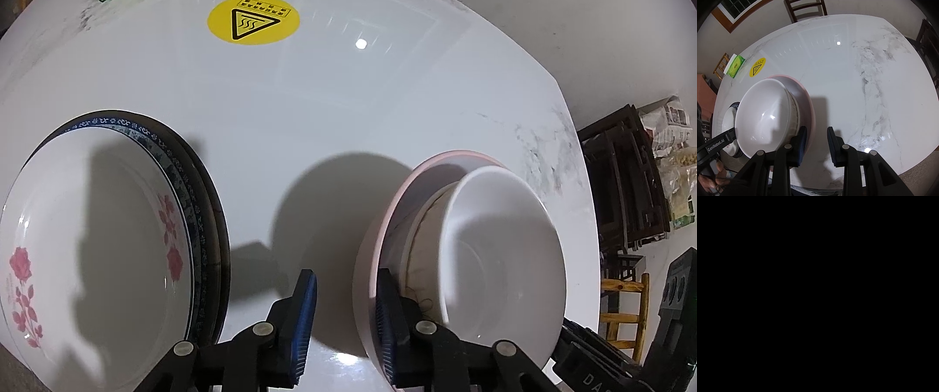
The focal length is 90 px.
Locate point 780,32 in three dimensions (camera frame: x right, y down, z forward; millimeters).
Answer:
(-200, -399, 369)

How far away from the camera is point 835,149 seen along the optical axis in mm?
75

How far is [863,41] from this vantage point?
0.218 m

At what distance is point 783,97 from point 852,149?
0.402ft

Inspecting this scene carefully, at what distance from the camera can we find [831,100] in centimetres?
18.9

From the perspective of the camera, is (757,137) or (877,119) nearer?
(757,137)

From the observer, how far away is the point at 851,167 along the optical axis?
0.170ft

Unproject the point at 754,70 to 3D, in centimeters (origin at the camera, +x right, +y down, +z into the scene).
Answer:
(-25.4, -13.6, 30.0)

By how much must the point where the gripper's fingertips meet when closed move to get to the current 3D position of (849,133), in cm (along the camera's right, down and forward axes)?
(6.1, 1.8, 3.2)

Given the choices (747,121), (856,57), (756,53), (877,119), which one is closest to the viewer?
(747,121)

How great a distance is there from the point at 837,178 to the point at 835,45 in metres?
0.340

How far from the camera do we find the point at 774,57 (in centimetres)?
28.8

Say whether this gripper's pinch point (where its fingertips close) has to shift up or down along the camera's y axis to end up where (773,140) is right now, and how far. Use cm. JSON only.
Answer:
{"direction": "down", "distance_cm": 2.7}

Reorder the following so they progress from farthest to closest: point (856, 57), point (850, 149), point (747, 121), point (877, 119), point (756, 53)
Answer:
point (756, 53) → point (856, 57) → point (877, 119) → point (747, 121) → point (850, 149)

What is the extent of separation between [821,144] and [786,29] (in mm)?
551

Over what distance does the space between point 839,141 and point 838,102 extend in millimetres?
107

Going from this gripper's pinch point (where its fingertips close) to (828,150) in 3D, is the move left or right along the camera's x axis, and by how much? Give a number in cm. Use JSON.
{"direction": "right", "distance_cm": 2.2}

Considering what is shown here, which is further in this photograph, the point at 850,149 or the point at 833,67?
the point at 833,67

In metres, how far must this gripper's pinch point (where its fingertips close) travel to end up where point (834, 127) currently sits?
0.054

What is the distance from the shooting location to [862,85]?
0.181 m

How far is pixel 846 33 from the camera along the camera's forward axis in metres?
0.246

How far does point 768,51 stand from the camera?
319 mm

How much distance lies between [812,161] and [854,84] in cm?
18.1

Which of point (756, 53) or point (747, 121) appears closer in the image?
point (747, 121)

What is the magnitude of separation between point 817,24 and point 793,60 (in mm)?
245

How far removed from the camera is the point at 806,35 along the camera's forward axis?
0.948 feet

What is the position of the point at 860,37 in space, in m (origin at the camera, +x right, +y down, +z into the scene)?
(0.146, -0.224, 0.227)
